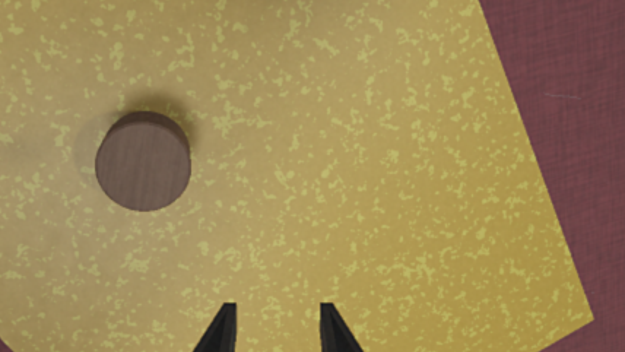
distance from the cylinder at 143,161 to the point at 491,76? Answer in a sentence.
As the crow flies, the cylinder at 143,161 to the point at 491,76 is 20.8cm.
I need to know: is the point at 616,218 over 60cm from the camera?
No
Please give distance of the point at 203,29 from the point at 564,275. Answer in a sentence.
The distance from the point at 203,29 to the point at 564,275 is 29.9cm.
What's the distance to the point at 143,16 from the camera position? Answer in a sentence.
The estimated depth of the point at 143,16 from the camera is 26.5cm.
